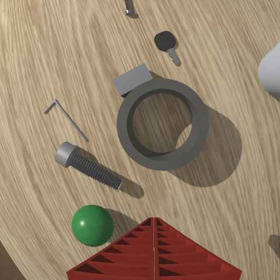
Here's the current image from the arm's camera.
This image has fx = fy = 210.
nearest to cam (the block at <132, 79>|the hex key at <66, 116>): the block
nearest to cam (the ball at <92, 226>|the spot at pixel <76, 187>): the ball at <92, 226>
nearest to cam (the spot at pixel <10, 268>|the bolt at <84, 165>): the bolt at <84, 165>
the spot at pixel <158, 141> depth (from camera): 26 centimeters
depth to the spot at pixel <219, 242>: 27 centimeters
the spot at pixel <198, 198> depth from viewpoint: 27 centimeters
